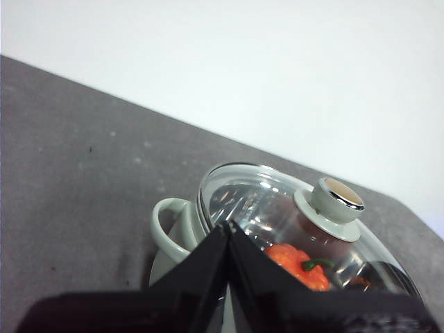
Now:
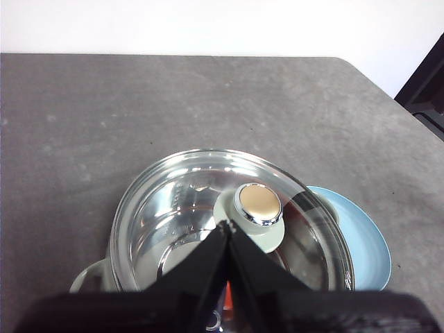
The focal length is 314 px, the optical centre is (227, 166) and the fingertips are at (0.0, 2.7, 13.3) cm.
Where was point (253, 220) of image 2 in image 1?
[338, 198]
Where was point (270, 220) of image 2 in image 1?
[351, 204]
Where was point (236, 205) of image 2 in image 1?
[323, 186]
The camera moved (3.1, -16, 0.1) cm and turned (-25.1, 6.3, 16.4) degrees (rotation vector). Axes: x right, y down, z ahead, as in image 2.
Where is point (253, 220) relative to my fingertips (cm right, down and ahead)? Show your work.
Match in image 1: (338, 198)
Lens distortion: small
Corrected for the turn = (338, 198) rotated by (25.1, -6.3, -16.4) degrees = (291, 29)
Parallax in y = 29 − 220 = -191 px
Pixels from centre = 29 − 166 = -137 px
Depth = (focal length × move down − pixels from centre × move ahead) ÷ parallax = (314 × (-16) − (-137) × 0.1) ÷ (-191) = (-5024 − (-13.7)) ÷ (-191) = -5010.3 ÷ (-191) = 26.2 cm
Right of the camera = (x − centre x) × depth ÷ focal length = (253 − 227) × 26.2 ÷ 314 = 2.2 cm
Down from the camera = (y − centre y) × depth ÷ focal length = (220 − 166) × 26.2 ÷ 314 = 4.5 cm
Offset = (right, down, depth) − fingertips = (2.2, 4.5, 26.2) − (0.0, 2.7, 13.3) = (2.2, 1.8, 12.9) cm
Between the fingers? no
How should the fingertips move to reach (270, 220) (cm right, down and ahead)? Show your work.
Match in image 1: (351, 204)
Lens distortion: small
Corrected for the turn = (351, 204) rotated by (25.1, -6.3, -16.4) degrees = (305, 32)
Parallax in y = 32 − 220 = -188 px
Pixels from centre = 32 − 166 = -134 px
Depth = (focal length × move down − pixels from centre × move ahead) ÷ parallax = (314 × (-16) − (-134) × 0.1) ÷ (-188) = (-5024 − (-13.4)) ÷ (-188) = -5010.6 ÷ (-188) = 26.7 cm
Right of the camera = (x − centre x) × depth ÷ focal length = (270 − 227) × 26.7 ÷ 314 = 3.7 cm
Down from the camera = (y − centre y) × depth ÷ focal length = (220 − 166) × 26.7 ÷ 314 = 4.6 cm
Offset = (right, down, depth) − fingertips = (3.7, 4.6, 26.7) − (0.0, 2.7, 13.3) = (3.7, 1.9, 13.4) cm
Between the fingers? no
